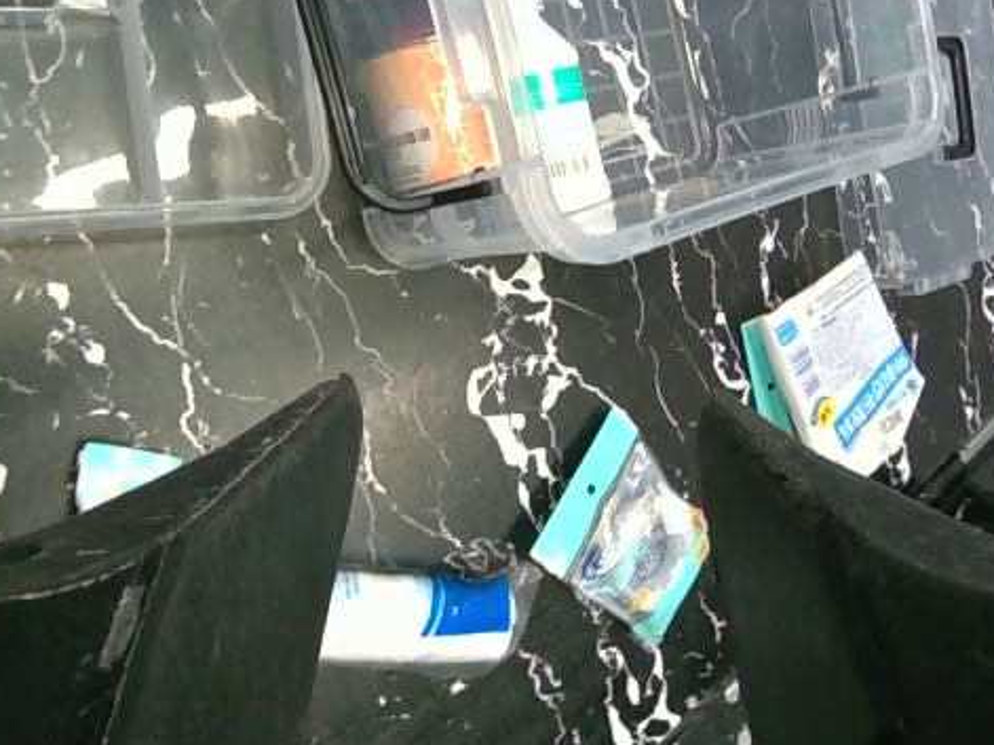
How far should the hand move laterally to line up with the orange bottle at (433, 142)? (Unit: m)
0.035 m left.
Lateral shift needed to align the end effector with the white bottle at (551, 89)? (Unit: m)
0.007 m right.
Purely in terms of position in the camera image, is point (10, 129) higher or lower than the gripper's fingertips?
Higher.
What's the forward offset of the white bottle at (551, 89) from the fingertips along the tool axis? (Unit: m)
~0.187 m.
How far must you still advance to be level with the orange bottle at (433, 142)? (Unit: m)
~0.150 m.
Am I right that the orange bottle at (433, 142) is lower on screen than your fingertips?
No.
